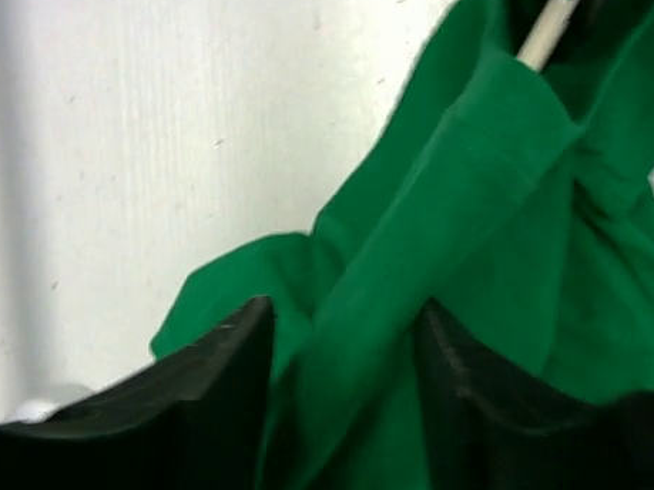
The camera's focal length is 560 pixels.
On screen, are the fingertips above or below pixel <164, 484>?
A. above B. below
A
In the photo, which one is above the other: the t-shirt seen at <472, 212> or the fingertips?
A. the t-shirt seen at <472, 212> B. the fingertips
A
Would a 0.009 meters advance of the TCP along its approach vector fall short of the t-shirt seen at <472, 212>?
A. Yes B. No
A
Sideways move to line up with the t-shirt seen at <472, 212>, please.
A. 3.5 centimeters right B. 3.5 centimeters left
A
